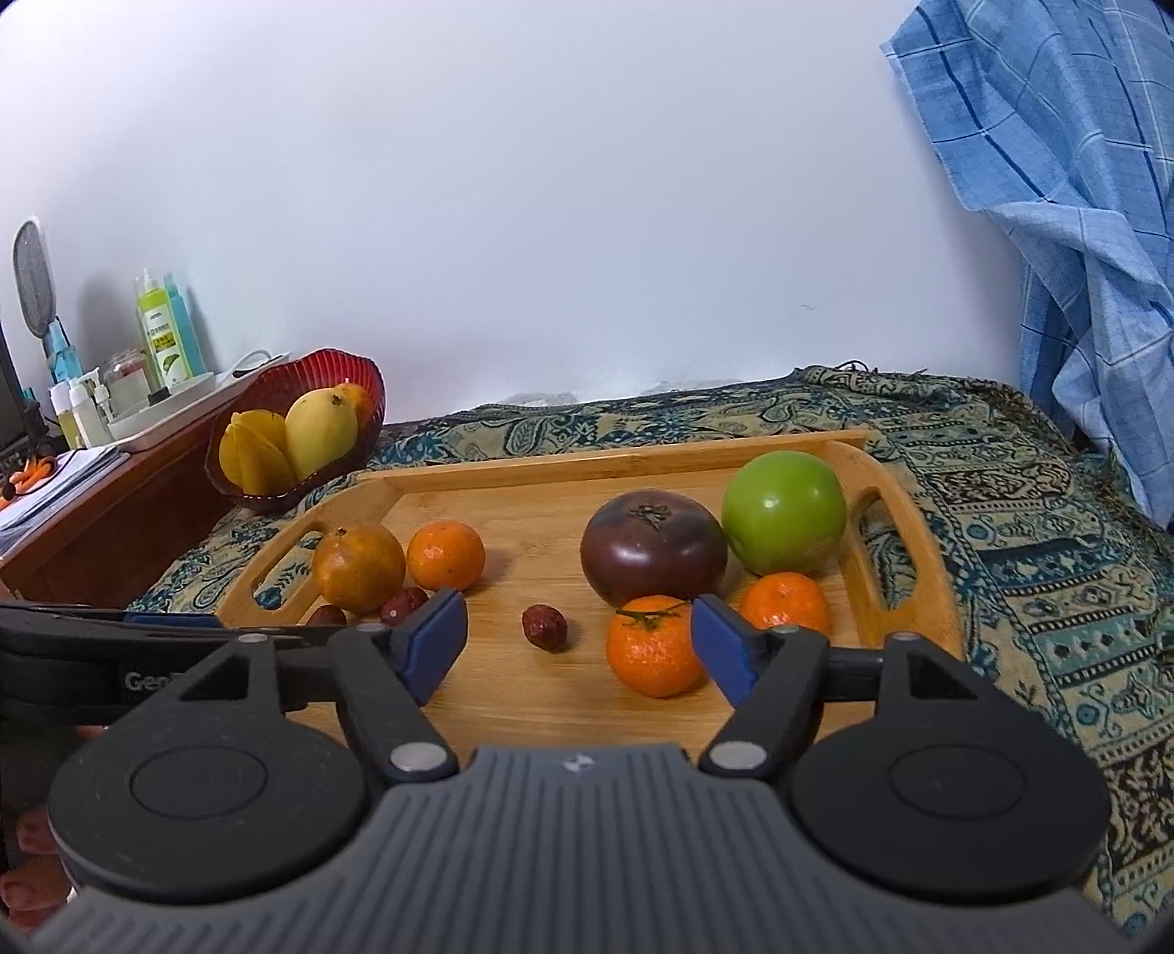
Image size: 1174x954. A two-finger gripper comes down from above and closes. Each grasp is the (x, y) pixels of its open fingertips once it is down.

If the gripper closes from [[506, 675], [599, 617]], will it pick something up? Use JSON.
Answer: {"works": true}

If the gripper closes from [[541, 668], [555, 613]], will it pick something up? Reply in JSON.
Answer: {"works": true}

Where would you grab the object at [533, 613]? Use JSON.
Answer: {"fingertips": [[517, 630], [581, 647]]}

